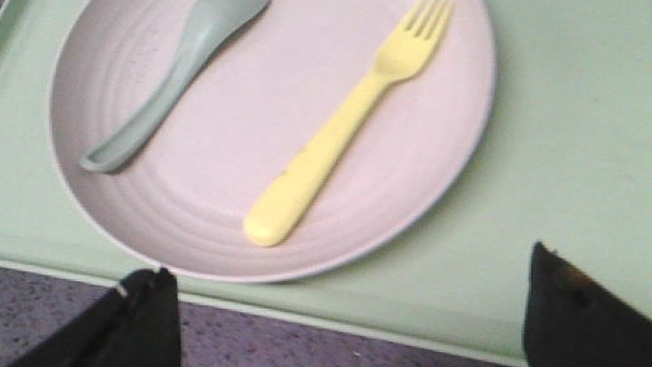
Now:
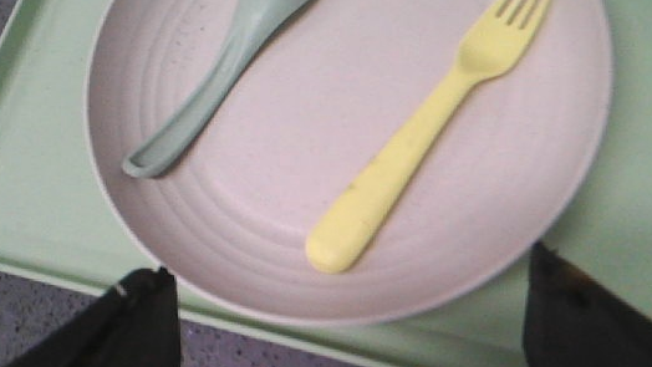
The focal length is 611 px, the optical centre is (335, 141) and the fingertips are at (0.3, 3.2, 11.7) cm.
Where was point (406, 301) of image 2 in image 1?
[326, 258]
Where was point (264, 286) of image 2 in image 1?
[205, 259]
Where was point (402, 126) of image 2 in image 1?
[326, 121]
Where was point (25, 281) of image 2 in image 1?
out of view
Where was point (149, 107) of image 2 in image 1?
[106, 115]
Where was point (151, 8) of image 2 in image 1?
[108, 31]
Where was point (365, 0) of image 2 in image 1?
[296, 21]
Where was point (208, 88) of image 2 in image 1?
[159, 97]
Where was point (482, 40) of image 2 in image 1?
[393, 49]
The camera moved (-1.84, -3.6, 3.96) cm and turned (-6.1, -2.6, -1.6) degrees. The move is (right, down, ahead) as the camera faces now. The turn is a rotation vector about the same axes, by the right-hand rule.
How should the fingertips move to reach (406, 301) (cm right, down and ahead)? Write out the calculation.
Match in image 1: (326, 258)
Lens distortion: small
Without the rotation = (326, 258) rotated by (6.1, 2.6, 1.6) degrees = (351, 192)
Shift in y = 192 - 301 = -109 px
Pixels from centre = 192 - 141 = 51 px
Depth = (focal length * move down - pixels from centre * move ahead) / shift = (611 * (-3.6) - 51 * 3.96) / (-109) = (-2199.6 - 201.96) / (-109) = -2401.56 / (-109) = 22.0 cm
Right of the camera = (x - centre x) * depth / focal length = (406 - 335) * 22.0 / 611 = 2.6 cm
Down from the camera = (y - centre y) * depth / focal length = (301 - 141) * 22.0 / 611 = 5.8 cm
From the fingertips = (right, down, depth) - fingertips = (2.6, 5.8, 22.0) - (0.3, 3.2, 11.7) = (2.3, 2.6, 10.3) cm
Between the fingers? no
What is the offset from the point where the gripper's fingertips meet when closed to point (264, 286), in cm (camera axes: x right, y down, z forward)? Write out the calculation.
Match in image 1: (205, 259)
Lens distortion: small
Without the rotation = (205, 259) rotated by (6.1, 2.6, 1.6) degrees = (233, 189)
Shift in y = 189 - 286 = -97 px
Pixels from centre = 189 - 141 = 48 px
Depth = (focal length * move down - pixels from centre * move ahead) / shift = (611 * (-3.6) - 48 * 3.96) / (-97) = (-2199.6 - 190.08) / (-97) = -2389.68 / (-97) = 24.6 cm
Right of the camera = (x - centre x) * depth / focal length = (264 - 335) * 24.6 / 611 = -2.9 cm
Down from the camera = (y - centre y) * depth / focal length = (286 - 141) * 24.6 / 611 = 5.8 cm
From the fingertips = (right, down, depth) - fingertips = (-2.9, 5.8, 24.6) - (0.3, 3.2, 11.7) = (-3.2, 2.6, 12.9) cm
Between the fingers? no
